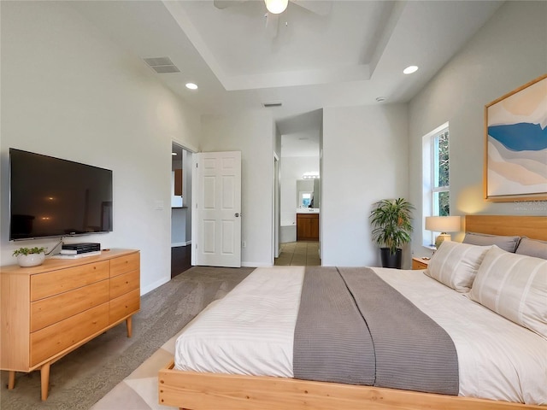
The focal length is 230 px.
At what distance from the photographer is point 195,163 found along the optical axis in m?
4.45

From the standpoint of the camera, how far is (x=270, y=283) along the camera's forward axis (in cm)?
182

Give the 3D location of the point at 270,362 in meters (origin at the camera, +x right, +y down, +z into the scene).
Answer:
(-0.01, 0.70, 1.04)

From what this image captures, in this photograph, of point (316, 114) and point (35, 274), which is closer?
point (35, 274)

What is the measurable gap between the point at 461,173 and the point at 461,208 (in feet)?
1.26

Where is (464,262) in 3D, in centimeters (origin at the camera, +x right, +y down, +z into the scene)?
(135, 41, 165)

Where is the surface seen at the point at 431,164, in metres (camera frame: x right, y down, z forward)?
(2.34, -0.60, 3.47)

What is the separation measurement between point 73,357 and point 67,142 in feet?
5.69

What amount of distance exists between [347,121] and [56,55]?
3.77 meters

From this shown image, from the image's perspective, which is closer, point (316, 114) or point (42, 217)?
point (42, 217)

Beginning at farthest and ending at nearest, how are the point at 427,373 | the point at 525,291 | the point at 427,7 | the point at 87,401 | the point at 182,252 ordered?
1. the point at 182,252
2. the point at 427,7
3. the point at 87,401
4. the point at 525,291
5. the point at 427,373

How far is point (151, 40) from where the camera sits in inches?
96.7

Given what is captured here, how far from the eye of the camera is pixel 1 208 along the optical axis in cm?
156

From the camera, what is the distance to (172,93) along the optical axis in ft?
11.8

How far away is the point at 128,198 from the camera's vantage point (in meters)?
2.72

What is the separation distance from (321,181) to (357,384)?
11.5ft

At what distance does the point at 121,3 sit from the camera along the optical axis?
2.02m

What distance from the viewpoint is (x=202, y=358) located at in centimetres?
109

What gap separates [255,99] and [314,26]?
60.7 inches

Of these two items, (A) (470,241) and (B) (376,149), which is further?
(B) (376,149)

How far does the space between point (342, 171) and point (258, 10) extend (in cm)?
259

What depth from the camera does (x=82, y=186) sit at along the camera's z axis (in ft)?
6.47

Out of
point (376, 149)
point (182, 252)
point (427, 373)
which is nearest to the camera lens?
point (427, 373)
